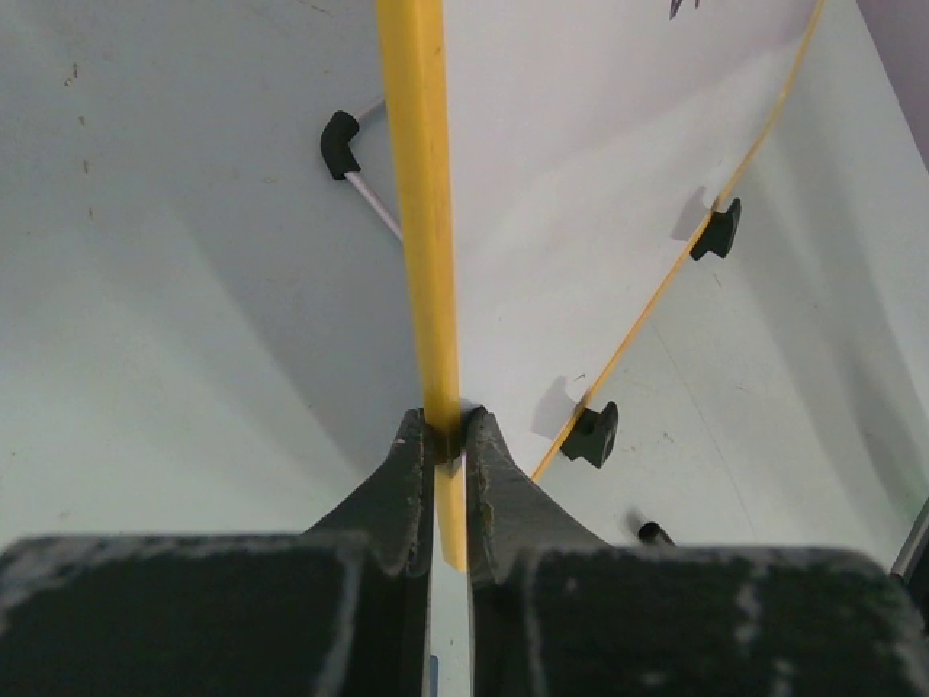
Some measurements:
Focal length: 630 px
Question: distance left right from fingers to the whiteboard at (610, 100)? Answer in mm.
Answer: 33 millimetres right.

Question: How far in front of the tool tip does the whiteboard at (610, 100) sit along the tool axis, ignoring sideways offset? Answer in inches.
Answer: 1.8 inches.

